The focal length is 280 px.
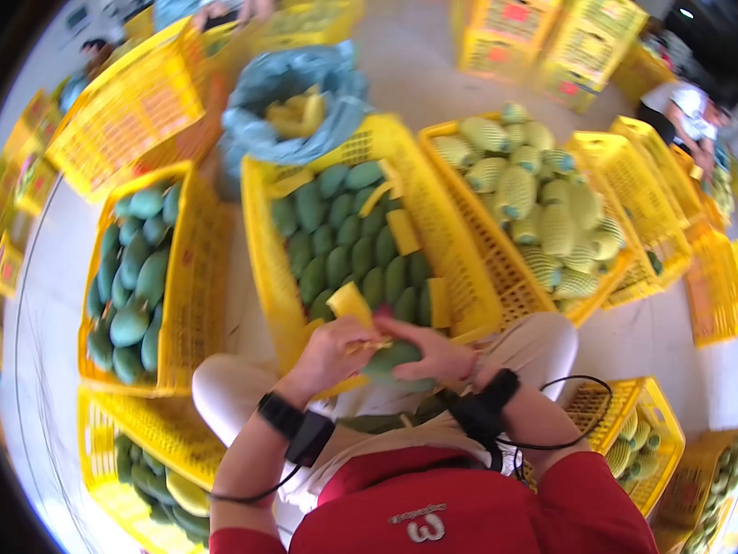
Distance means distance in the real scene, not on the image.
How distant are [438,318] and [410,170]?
15.52 inches

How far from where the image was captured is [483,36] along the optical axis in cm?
102.1

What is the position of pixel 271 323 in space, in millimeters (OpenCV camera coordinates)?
(-188, 88, 516)

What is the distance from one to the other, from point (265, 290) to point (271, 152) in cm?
29.4

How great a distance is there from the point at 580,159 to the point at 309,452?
3.460 feet

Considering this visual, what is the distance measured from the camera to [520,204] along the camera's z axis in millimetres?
517

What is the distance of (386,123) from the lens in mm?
681

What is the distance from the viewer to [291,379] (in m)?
0.305

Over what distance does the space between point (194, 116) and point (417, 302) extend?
0.890 metres

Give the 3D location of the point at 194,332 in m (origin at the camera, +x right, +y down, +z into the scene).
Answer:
(-0.458, 0.139, 0.625)

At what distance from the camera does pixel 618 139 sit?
802mm

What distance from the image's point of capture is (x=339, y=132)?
0.547m

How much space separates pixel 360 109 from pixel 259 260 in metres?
0.385

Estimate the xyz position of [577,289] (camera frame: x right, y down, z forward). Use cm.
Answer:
(46.5, 2.8, 51.0)

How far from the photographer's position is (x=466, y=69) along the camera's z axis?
1.233 metres

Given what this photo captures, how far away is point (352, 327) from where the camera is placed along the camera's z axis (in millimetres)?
331

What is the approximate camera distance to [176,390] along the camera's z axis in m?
0.484
